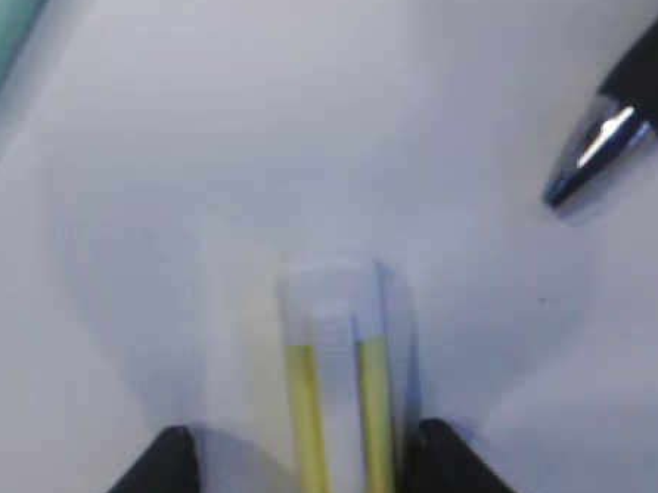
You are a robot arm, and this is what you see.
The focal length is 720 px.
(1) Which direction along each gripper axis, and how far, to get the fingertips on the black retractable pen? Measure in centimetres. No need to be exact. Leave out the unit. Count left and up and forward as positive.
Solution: [-5, 6, 0]
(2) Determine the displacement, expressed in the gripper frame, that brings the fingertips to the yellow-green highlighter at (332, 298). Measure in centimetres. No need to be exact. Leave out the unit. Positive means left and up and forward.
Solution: [-1, 3, 0]
